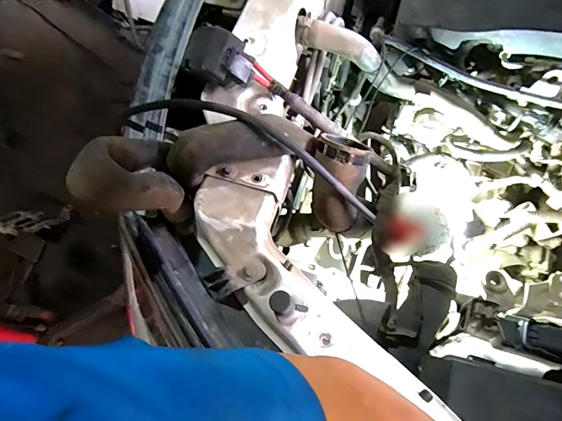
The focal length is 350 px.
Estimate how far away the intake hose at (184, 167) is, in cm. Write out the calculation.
Edges: (67, 186), (315, 152)
Actual size ≈ 29.1 cm
Apparent size = √((315 - 67)² + (186 - 152)²) = 250 px
Depth = focal length · actual size / apparent size = 350 · 29.1 / 250 = 40.7 cm
